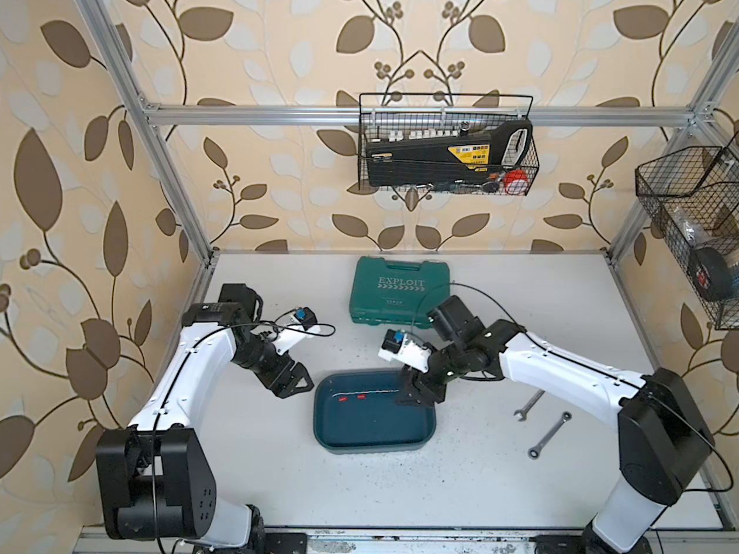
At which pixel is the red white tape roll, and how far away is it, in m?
(516, 180), 0.875 m
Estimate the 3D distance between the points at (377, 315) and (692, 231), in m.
0.65
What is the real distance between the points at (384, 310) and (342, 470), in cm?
37.3
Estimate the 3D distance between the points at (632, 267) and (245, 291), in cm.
104.7
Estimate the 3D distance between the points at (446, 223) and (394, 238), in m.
0.15
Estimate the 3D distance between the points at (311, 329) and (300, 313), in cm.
3.8
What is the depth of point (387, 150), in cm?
84.2
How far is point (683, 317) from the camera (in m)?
1.01
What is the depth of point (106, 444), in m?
0.43
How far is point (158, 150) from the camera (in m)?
0.99
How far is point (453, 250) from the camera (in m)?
1.25
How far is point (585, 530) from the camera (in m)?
0.67
